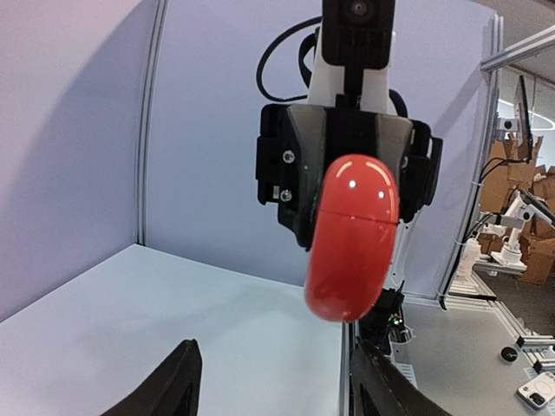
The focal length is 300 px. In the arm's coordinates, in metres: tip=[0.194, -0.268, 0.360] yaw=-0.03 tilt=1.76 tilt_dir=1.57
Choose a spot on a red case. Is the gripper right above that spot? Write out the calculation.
Red case: at (351, 237)
Spot straight below the gripper: below the image
Offset right in the image ≈ 0.010 m
Offset up in the image ≈ -0.014 m, ignoring height (the point only appears above the landing spot because of the viewpoint)
Image right, in the arm's axes = (cos(yaw), sin(yaw)) = (cos(-0.03), sin(-0.03)) = (1.000, -0.030)
Image up, in the arm's axes = (-sin(yaw), cos(yaw)) = (0.030, 1.000)
Move = offset right × image right + offset up × image up = 0.010 × (1.000, -0.030) + (-0.014) × (0.030, 1.000) = (0.010, -0.014) m
New position = tip + move = (0.194, -0.268) + (0.010, -0.014) = (0.204, -0.282) m
Length of the move = √(0.010² + (-0.014)²) = 0.017 m
Lined up (within 0.02 m)? 0.017 < 0.02, so yes
